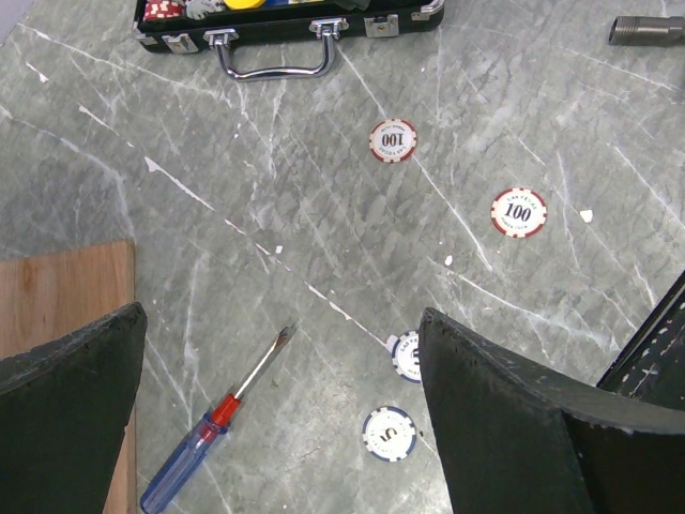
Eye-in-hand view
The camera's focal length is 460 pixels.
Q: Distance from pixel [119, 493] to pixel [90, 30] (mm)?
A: It's about 483 mm.
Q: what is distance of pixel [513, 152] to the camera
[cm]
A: It's roughly 38.6 cm from the lens.
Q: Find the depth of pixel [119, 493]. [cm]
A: Around 37.2 cm.
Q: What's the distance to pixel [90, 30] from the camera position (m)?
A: I'd estimate 0.497 m.
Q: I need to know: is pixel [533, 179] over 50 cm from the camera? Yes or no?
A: No.
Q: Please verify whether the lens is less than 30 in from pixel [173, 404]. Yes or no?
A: Yes.
